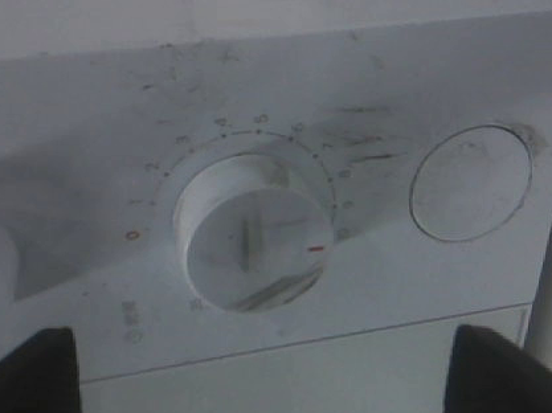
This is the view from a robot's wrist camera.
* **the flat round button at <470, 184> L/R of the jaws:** right
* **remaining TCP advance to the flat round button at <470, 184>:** 68 mm
